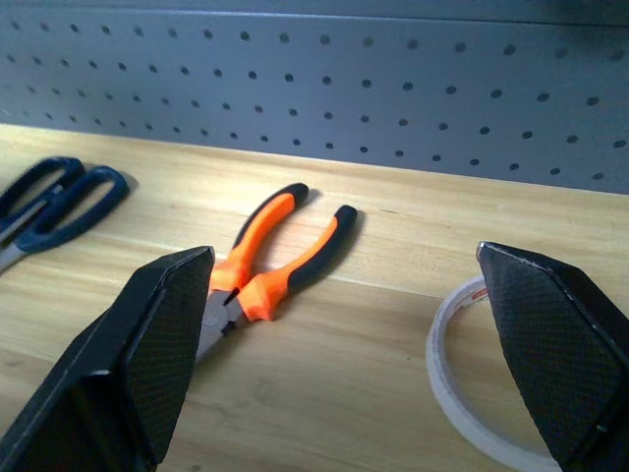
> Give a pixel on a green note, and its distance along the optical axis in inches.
no green note visible
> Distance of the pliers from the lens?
~7.7 inches
